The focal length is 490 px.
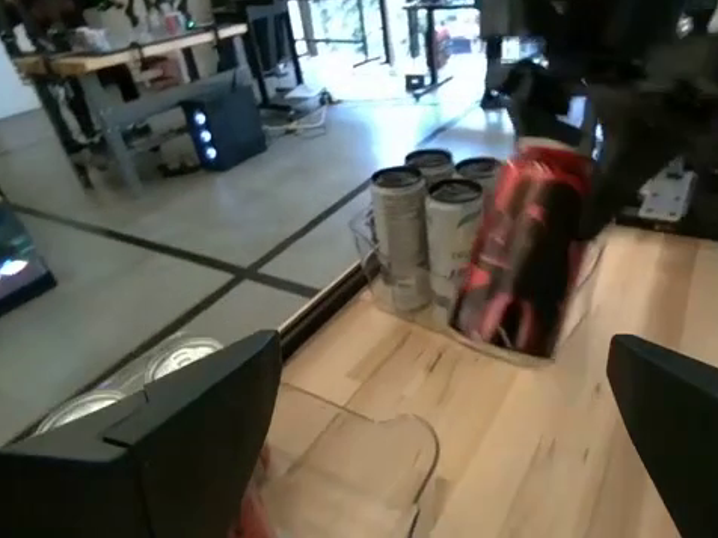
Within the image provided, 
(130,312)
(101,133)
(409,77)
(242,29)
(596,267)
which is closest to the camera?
(596,267)

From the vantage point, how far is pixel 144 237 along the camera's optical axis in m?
2.800

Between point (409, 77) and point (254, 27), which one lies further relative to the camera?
point (409, 77)

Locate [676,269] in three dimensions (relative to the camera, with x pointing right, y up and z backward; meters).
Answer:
(0.389, 0.000, -0.562)

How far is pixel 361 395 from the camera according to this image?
472 millimetres

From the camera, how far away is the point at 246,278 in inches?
89.84

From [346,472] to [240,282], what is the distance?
1.933 m

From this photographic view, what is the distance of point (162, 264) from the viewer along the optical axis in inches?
98.68

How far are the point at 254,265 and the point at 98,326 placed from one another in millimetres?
687

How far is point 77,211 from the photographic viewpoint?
10.645 feet

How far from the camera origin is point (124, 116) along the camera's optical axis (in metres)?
3.109

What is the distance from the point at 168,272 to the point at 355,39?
10.732ft

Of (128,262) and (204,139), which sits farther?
(204,139)

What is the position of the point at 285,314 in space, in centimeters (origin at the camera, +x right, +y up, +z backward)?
(-29.1, -18.4, -201.5)

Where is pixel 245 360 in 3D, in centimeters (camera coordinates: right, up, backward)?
(-2.0, -1.7, -9.0)

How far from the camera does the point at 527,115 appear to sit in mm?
302

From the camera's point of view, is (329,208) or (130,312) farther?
(329,208)

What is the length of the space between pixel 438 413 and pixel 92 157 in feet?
11.802

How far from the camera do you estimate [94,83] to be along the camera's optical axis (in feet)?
9.615

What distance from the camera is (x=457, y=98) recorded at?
4.301 m

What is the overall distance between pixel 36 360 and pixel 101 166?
186.0 centimetres

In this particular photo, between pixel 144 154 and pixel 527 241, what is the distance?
407.1 centimetres

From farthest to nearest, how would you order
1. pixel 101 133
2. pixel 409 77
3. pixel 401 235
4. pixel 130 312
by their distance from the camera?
pixel 409 77 → pixel 101 133 → pixel 130 312 → pixel 401 235
